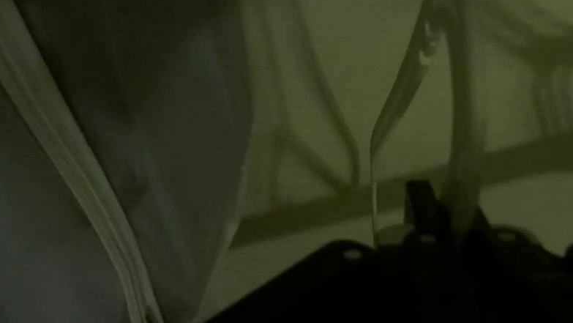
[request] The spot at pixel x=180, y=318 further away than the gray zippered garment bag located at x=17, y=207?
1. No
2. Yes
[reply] 2
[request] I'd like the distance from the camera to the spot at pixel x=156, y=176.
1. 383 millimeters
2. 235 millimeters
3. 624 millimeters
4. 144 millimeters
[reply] 1
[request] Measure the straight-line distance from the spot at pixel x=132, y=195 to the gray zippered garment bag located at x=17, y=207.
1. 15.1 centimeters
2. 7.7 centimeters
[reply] 2
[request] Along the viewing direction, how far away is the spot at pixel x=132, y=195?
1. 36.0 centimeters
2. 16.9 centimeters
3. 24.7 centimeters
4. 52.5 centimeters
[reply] 1
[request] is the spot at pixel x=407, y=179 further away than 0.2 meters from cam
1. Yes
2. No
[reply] 1
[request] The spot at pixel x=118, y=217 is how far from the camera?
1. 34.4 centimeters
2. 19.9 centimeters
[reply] 1
